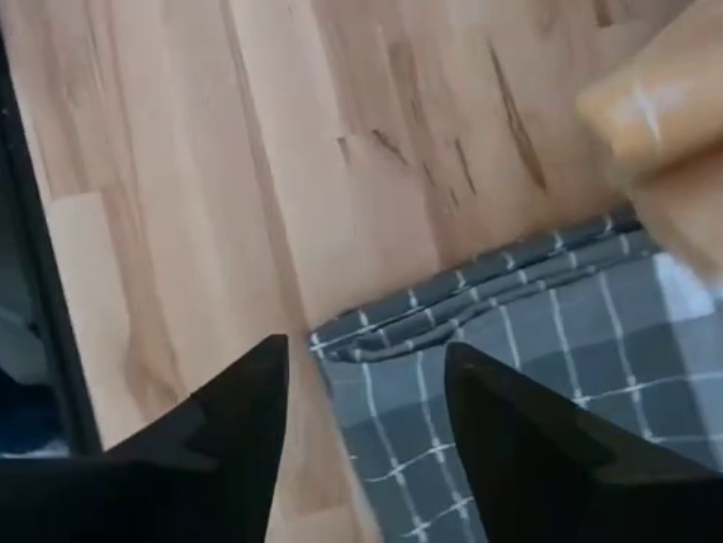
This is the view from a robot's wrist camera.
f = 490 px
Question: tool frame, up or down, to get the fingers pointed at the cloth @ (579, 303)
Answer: down

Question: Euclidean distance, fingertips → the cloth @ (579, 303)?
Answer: 228 millimetres

